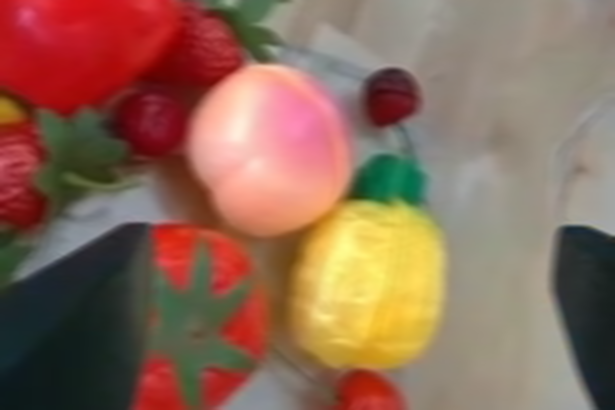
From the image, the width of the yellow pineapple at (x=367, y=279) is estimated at 4.7 centimeters.
